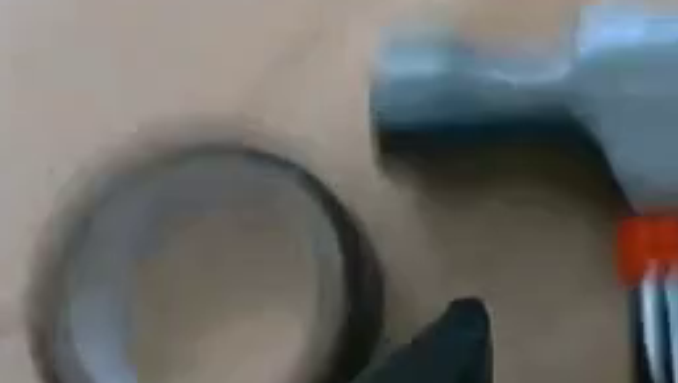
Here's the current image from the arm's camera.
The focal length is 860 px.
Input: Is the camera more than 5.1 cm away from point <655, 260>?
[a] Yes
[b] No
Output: [a]
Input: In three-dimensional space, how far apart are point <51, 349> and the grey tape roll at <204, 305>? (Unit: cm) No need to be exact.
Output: 2 cm.
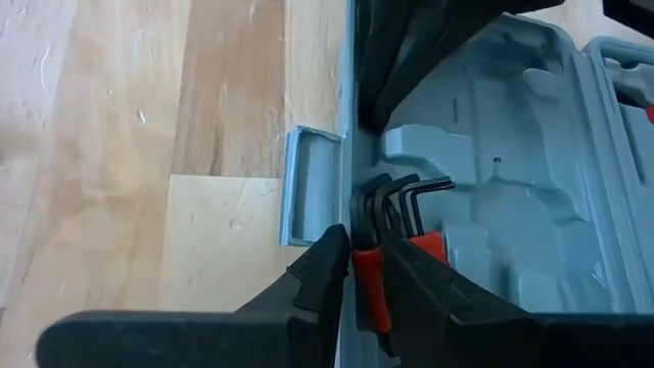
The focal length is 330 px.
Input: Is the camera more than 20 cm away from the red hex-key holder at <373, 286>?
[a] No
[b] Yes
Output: [a]
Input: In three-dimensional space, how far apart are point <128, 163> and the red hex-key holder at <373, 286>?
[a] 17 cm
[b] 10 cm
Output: [b]
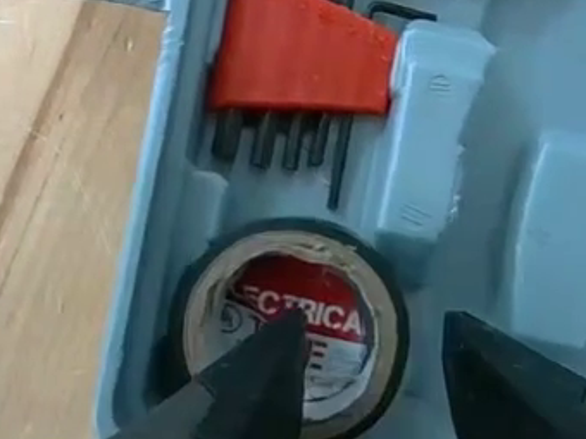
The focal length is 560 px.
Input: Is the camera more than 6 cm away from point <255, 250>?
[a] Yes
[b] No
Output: [a]
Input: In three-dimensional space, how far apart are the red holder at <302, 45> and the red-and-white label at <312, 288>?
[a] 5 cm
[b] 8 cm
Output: [a]
